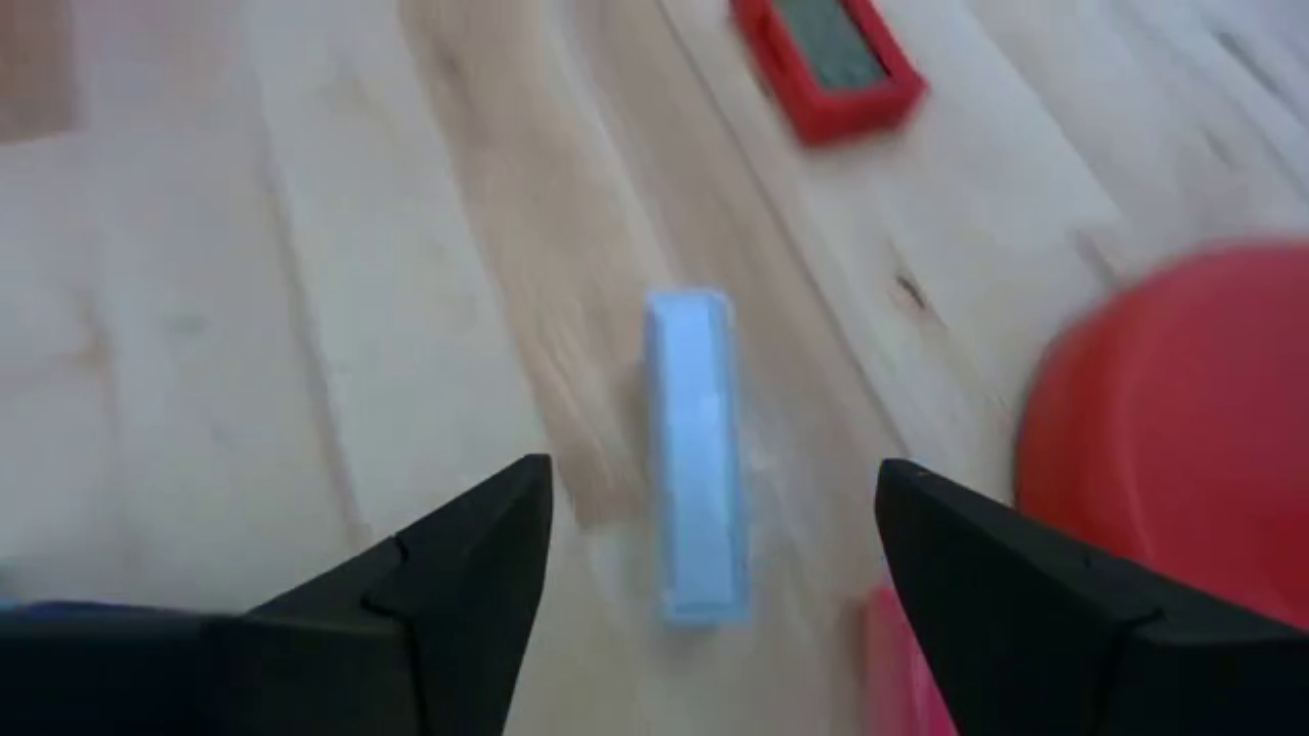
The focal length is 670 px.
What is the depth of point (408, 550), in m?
0.071
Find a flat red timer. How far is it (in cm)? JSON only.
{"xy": [831, 60], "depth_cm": 18.8}
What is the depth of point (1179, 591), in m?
0.064
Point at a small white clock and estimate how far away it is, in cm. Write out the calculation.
Position in the image: (696, 454)
Edge pixels: (683, 291), (710, 623)
Apparent size = sqrt((710 - 683)**2 + (623 - 291)**2) = 333 px
Real size ~ 6.1 cm
Distance from the camera = focal length * real size / apparent size = 670 * 6.1 / 333 = 12.3 cm
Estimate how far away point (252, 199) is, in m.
0.170
